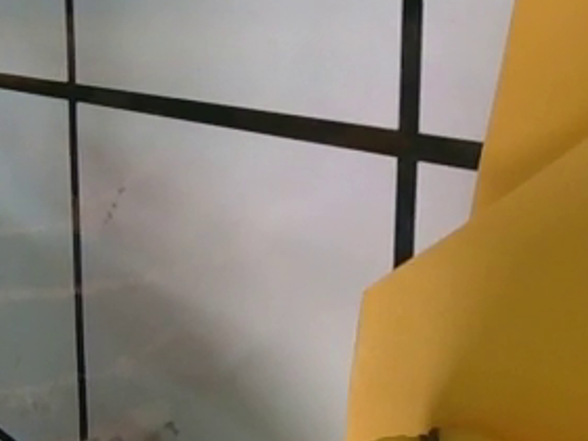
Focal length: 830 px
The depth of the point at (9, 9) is twenty-one centimetres.
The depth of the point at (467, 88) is eleven centimetres.
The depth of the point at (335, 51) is thirteen centimetres.
